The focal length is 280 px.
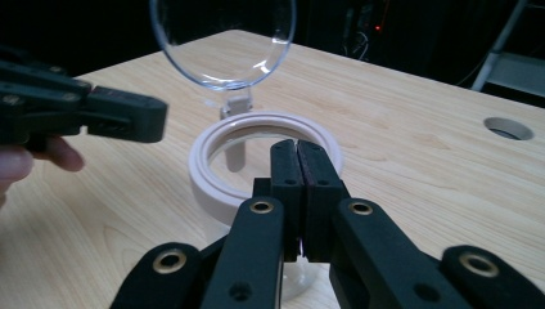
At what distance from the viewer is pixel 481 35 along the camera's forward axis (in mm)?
1395

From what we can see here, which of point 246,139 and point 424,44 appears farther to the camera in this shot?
point 424,44

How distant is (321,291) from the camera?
18.1 centimetres

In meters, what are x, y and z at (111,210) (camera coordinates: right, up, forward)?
(-0.135, -0.047, 0.233)

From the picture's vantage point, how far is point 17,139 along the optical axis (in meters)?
0.121

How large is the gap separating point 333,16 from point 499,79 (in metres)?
0.835

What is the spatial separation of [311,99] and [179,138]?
182 mm

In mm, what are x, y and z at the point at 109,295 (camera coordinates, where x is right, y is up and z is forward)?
(-104, -91, 178)

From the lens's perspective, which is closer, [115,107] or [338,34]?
[115,107]

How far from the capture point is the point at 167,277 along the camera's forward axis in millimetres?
53

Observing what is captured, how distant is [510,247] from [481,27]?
162.5cm

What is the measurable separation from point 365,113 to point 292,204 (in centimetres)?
30.5

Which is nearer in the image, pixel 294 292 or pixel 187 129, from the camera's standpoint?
pixel 294 292

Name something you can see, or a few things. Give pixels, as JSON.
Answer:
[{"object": "ring", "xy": [206, 179]}]

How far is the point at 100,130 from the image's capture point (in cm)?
14.6

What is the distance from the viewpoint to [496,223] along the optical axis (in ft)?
0.730

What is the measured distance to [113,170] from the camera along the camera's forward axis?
0.271m

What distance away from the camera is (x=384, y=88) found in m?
0.410
